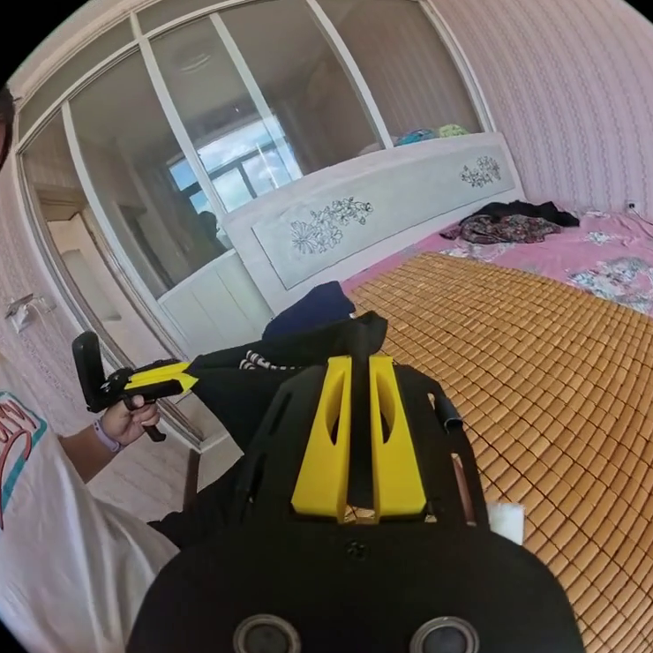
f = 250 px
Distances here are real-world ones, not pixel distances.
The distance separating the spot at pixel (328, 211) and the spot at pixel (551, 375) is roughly 112.6cm.
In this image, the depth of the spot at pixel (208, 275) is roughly 124.3cm.
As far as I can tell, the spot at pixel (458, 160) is 121.2cm from the camera.
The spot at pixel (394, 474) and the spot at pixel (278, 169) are 139.2cm apart.
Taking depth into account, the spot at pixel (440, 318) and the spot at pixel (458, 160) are 125.4cm apart.
